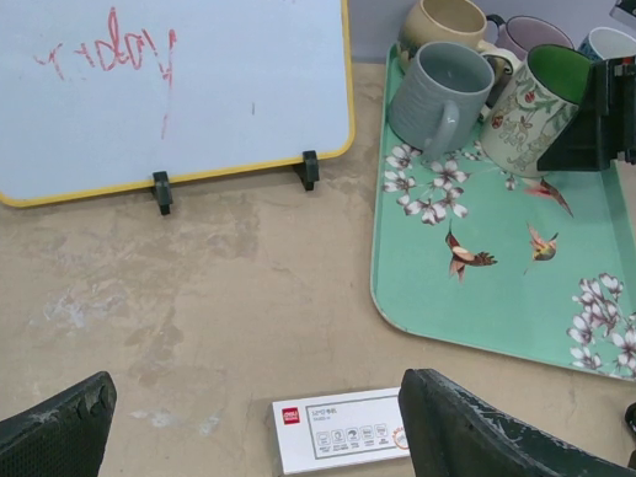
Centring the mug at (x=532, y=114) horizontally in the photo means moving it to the left.
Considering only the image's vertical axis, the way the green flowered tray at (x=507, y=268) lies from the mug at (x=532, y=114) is down.
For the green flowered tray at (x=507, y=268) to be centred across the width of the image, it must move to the left.
